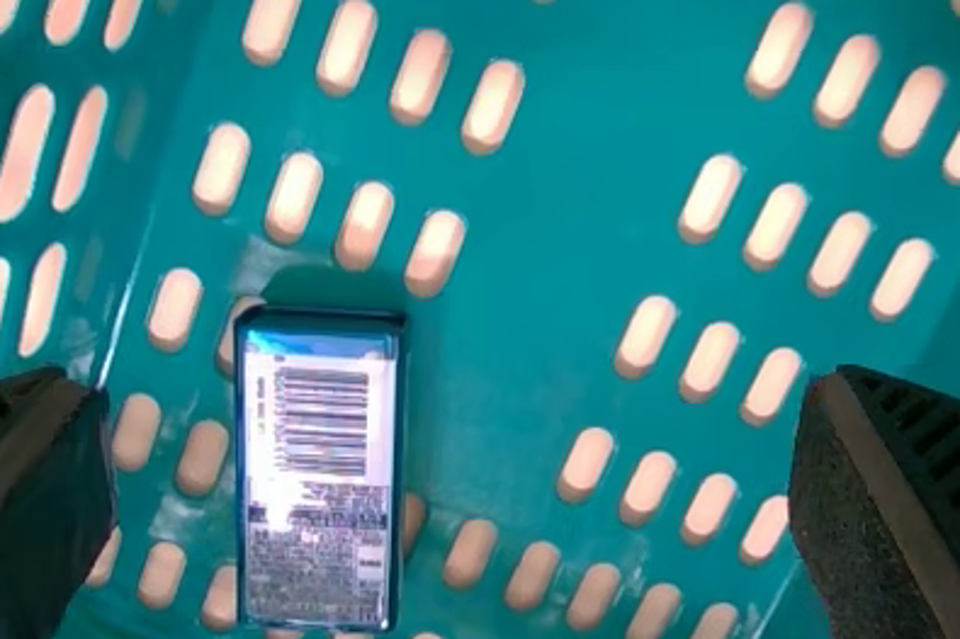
how wide the blue box near (322, 472) is?
0.037m
Measure longest side of the blue box near (322, 472).
0.077m
